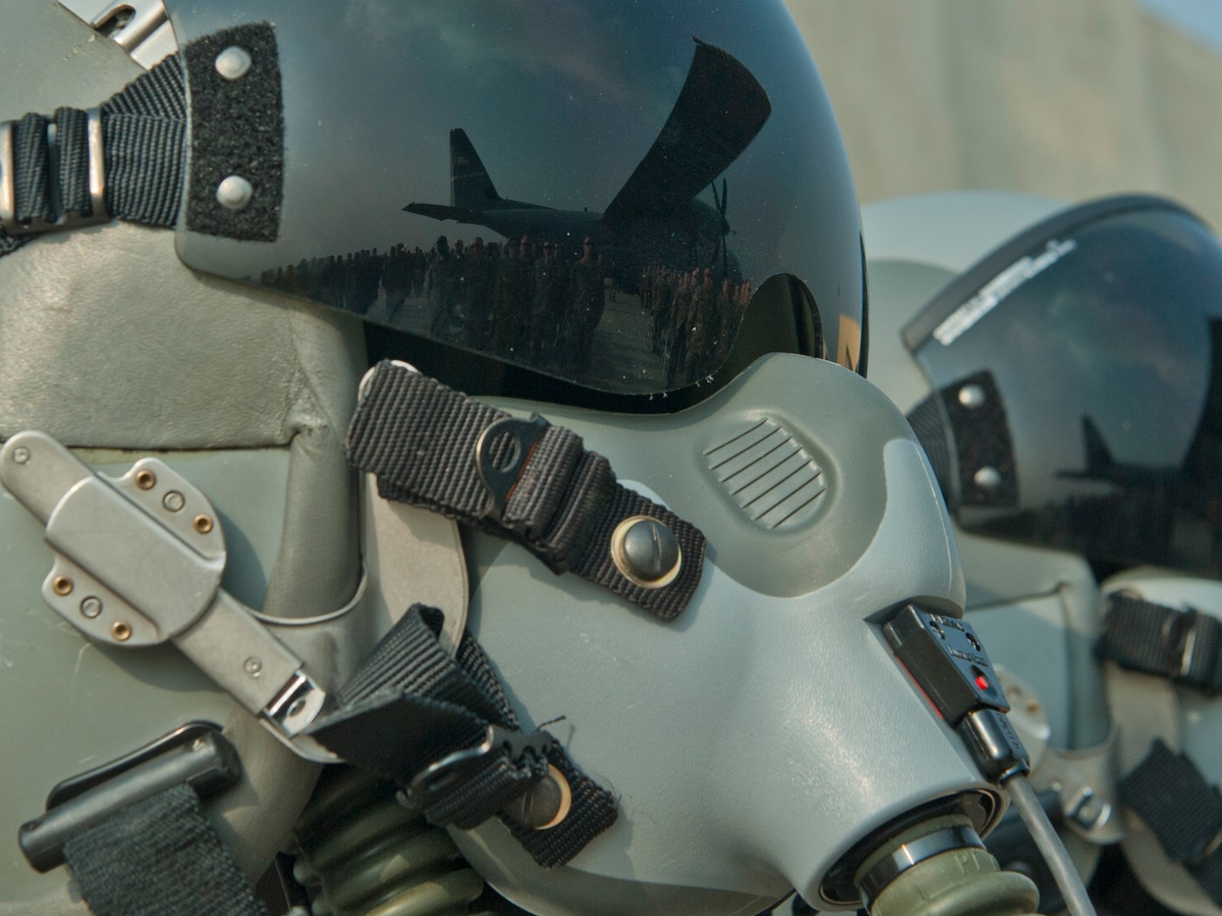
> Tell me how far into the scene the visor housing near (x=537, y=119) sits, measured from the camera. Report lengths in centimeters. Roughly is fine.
74 cm.
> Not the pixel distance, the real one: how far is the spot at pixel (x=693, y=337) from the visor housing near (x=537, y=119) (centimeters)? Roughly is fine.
7 cm.
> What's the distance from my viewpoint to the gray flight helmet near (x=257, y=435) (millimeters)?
729 mm.
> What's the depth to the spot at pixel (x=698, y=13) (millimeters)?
775 mm.
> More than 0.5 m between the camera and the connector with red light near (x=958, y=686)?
Yes.
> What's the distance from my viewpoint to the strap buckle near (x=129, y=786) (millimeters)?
719 mm.
